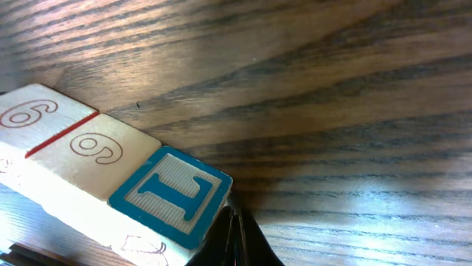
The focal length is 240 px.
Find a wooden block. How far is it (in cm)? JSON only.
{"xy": [41, 114], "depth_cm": 8.4}
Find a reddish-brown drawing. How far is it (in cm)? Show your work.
Location: (91, 144)
Opposite edges: (74, 137), (120, 158)
Apparent size = √((120 − 74)² + (158 − 137)²) = 51 px
Actual size ≈ 1.8 cm
Depth = focal length × actual size ÷ apparent size = 240 × 1.8 ÷ 51 = 8.5 cm
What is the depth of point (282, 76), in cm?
6.0
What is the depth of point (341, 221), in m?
0.080
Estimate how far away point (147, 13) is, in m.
0.065
